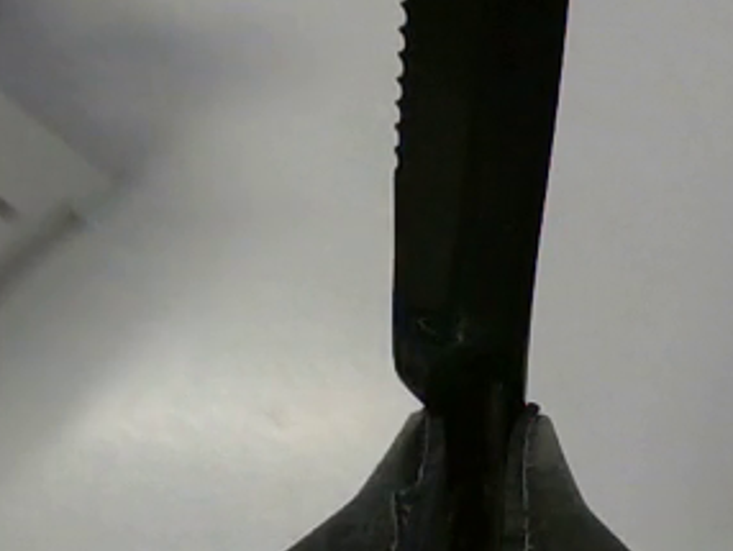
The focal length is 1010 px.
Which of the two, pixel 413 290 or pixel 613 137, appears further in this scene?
pixel 613 137

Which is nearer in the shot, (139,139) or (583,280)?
(583,280)

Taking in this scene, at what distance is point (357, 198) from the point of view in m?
0.394

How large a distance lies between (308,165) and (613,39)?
12.9 centimetres

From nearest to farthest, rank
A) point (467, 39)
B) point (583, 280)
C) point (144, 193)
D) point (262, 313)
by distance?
point (467, 39) → point (583, 280) → point (262, 313) → point (144, 193)

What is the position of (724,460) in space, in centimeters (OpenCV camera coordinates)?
(12.4, 6.4, 33.5)

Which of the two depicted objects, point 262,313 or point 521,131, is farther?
point 262,313

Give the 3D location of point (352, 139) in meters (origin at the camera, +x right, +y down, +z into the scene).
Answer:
(-0.004, -0.053, 0.401)

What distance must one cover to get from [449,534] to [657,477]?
0.814 ft

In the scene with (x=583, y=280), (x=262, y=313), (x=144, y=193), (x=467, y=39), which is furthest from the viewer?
(x=144, y=193)

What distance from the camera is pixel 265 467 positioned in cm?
37.4

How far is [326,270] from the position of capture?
1.276 ft

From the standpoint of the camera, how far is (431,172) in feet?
0.413

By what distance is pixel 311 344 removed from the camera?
1.255 ft

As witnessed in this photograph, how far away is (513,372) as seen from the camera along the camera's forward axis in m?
0.134

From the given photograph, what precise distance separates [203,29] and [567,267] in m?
0.182

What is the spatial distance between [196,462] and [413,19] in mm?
286

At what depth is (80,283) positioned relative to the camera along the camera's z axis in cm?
41.2

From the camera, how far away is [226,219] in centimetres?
40.5

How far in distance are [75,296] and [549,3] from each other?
324 millimetres

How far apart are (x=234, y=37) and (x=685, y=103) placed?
0.604 feet

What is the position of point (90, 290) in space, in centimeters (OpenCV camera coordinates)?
(-10.5, 0.6, 41.0)

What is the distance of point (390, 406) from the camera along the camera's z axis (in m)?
0.369
